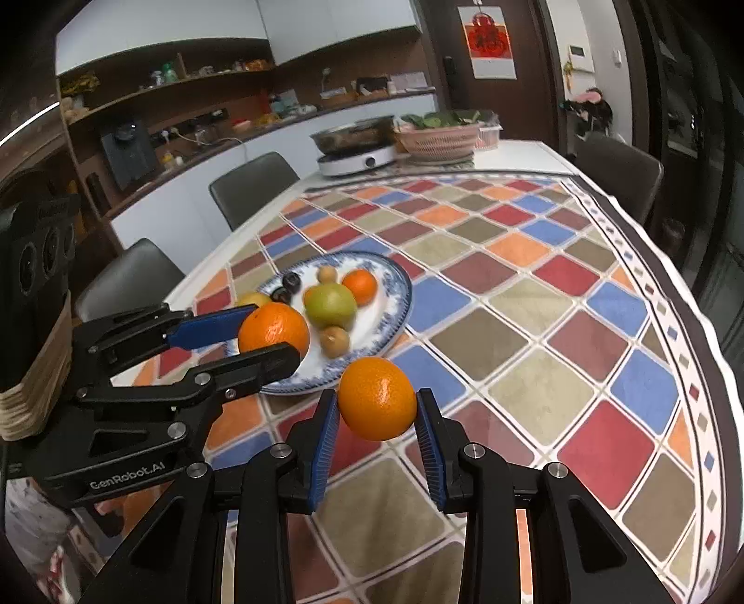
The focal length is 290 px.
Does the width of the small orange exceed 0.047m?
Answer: No.
